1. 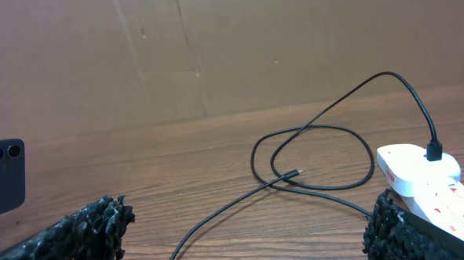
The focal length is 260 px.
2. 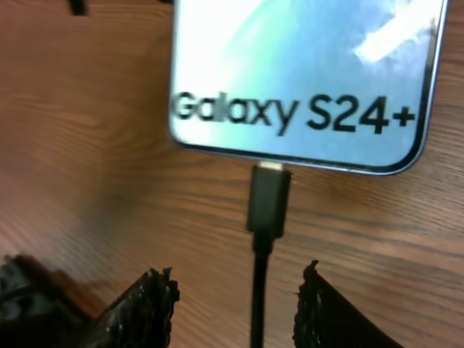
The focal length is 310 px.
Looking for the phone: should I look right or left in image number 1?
Left
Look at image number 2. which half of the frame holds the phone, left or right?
Right
